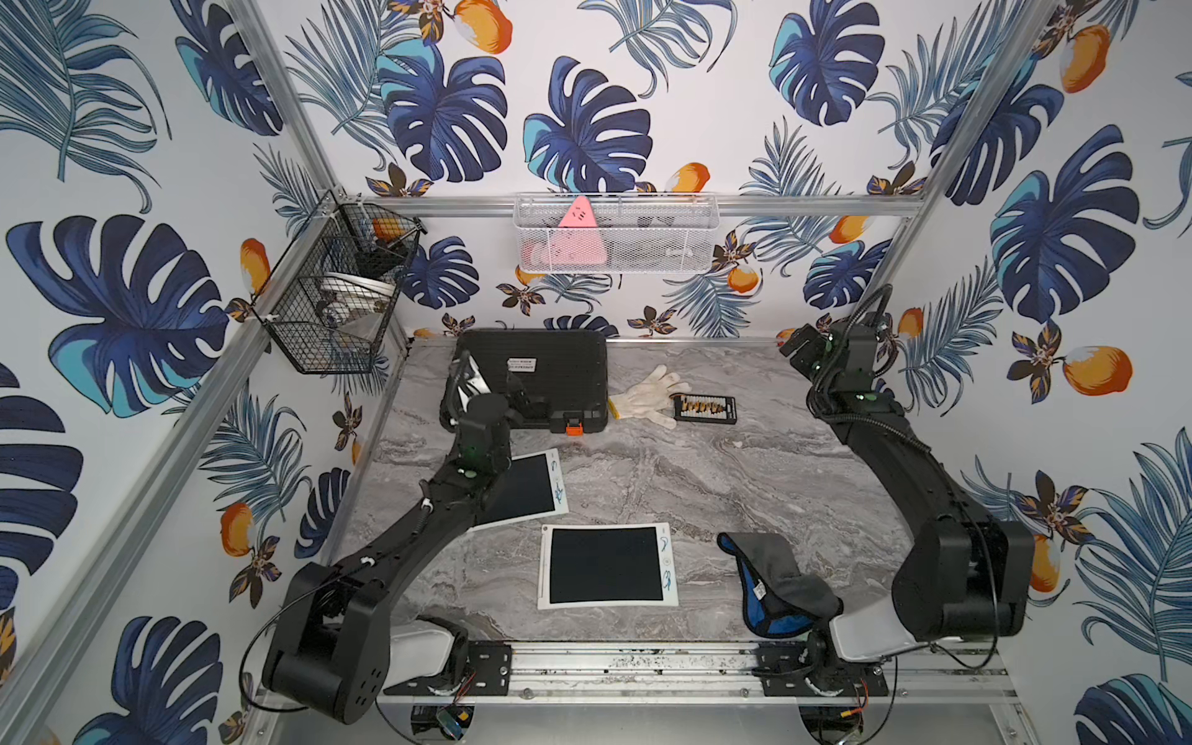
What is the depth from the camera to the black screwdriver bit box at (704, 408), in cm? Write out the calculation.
Edge pixels: (671, 406), (737, 411)
True size ≈ 15.2 cm
Size in pixels = √((737 − 671)² + (411 − 406)²) = 66 px
Focal length ≈ 460 px
Depth = focal length × true size ÷ size in pixels = 460 × 15.2 ÷ 66 = 105.9 cm
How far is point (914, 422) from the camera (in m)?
0.989
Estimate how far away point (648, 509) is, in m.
0.943
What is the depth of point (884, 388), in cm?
110.9
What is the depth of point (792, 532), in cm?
91.6
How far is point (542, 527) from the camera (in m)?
0.915
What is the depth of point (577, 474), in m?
0.996
